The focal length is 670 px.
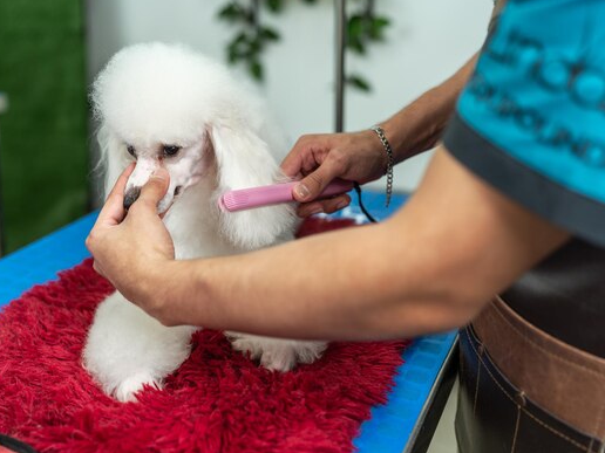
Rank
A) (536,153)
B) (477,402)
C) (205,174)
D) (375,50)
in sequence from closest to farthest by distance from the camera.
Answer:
(536,153)
(477,402)
(205,174)
(375,50)

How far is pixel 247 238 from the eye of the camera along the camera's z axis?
31.5 inches

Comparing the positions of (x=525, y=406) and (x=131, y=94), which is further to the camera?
(x=131, y=94)

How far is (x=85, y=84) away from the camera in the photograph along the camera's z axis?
2218 mm

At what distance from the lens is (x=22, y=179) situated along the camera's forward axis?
7.13 feet

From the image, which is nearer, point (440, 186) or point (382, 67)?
point (440, 186)

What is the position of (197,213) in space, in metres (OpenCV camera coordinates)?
(-0.13, -0.02, 0.85)

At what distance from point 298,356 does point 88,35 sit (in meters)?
1.88

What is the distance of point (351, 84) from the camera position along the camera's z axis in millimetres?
2066

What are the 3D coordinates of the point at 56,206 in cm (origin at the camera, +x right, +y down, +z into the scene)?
(-84, -7, 227)

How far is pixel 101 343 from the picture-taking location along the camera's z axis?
2.51 ft

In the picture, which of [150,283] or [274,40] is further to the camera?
[274,40]

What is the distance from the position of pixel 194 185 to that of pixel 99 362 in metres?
0.25

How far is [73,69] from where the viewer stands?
2172mm

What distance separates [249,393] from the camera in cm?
70

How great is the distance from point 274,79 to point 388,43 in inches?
15.5

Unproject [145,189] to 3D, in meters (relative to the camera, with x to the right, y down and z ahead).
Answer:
(-0.17, -0.04, 0.70)

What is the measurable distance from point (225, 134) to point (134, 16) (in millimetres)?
1659

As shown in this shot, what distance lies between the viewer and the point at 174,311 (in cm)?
50

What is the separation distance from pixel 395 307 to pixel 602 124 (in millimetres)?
149

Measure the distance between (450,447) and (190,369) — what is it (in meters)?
0.34

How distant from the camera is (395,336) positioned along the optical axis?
0.43 m

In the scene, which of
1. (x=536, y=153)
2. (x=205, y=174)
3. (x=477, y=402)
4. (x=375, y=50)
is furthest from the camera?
(x=375, y=50)
